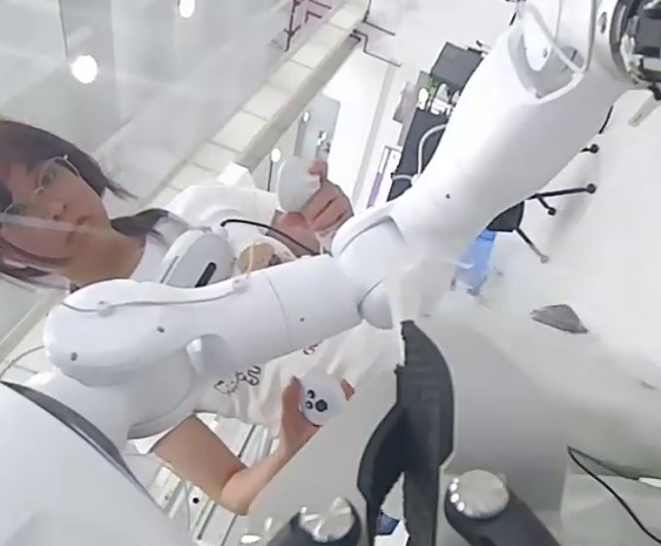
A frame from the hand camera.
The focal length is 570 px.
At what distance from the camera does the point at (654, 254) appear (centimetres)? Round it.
193 centimetres.
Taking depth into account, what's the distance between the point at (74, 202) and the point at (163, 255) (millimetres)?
127 millimetres.
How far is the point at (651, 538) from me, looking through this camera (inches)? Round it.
27 inches.
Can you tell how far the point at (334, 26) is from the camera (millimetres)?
6672 millimetres.
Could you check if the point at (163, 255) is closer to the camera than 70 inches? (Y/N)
Y.
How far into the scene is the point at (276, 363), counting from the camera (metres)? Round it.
0.80 metres.
